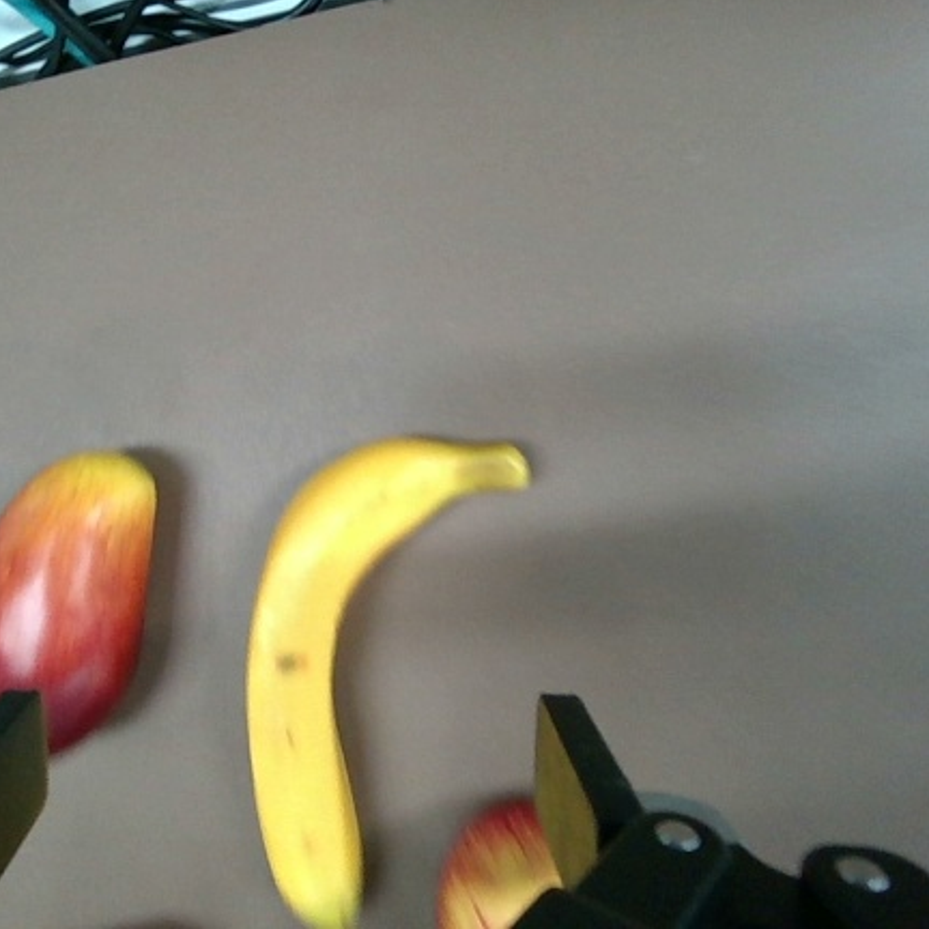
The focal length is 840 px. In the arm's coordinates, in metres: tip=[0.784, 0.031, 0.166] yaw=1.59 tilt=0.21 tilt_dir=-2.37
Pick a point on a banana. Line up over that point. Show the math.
Banana: pixel (304, 672)
Going straight down, the gripper lands at: (380, 607)
Error right in the image ≈ -0.023 m
Error up in the image ≈ -0.017 m
Image right, in the arm's axes = (cos(yaw), sin(yaw)) = (cos(1.59), sin(1.59)) = (-0.019, 1.000)
Image up, in the arm's axes = (-sin(yaw), cos(yaw)) = (-1.000, -0.019)
Move = error right × image right + error up × image up = -0.023 × (-0.019, 1.000) + (-0.017) × (-1.000, -0.019) = (0.017, -0.023) m
Target = tip + move = (0.784, 0.031) + (0.017, -0.023) = (0.801, 0.008) m
Length of the move = √(0.017² + (-0.023)²) = 0.029 m
Lined up already (within 0.02 m)? 0.029 ≥ 0.02, so no
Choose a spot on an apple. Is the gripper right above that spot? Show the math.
Apple: pixel (491, 867)
Going straight down, the gripper lands at: (380, 607)
Error right in the image ≈ 0.041 m
Error up in the image ≈ -0.078 m
Image right, in the arm's axes = (cos(yaw), sin(yaw)) = (cos(1.59), sin(1.59)) = (-0.019, 1.000)
Image up, in the arm's axes = (-sin(yaw), cos(yaw)) = (-1.000, -0.019)
Move = error right × image right + error up × image up = 0.041 × (-0.019, 1.000) + (-0.078) × (-1.000, -0.019) = (0.077, 0.042) m
Target = tip + move = (0.784, 0.031) + (0.077, 0.042) = (0.861, 0.073) m
Length of the move = √(0.077² + 0.042²) = 0.088 m
Lined up (within 0.02 m)? 0.088 ≥ 0.02, so no
